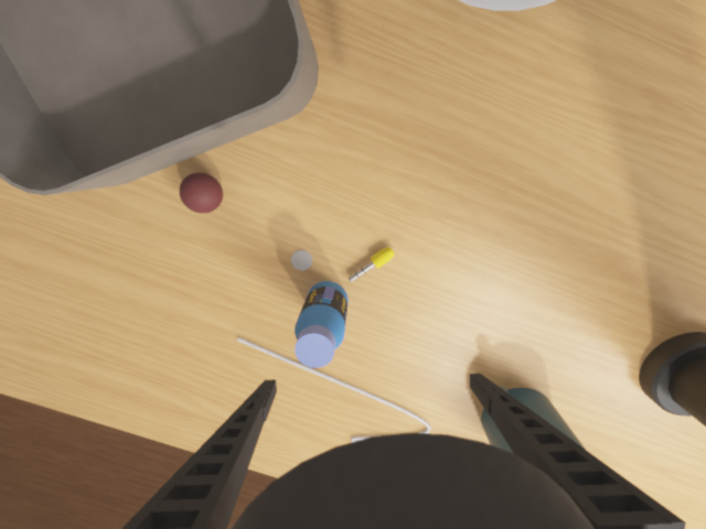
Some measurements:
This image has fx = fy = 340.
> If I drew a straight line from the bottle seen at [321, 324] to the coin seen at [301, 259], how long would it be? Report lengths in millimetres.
86
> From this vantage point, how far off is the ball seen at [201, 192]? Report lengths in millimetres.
278
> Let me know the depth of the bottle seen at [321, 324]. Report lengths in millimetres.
263
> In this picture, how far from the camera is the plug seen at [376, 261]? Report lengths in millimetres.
313
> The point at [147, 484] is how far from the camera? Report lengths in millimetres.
1719
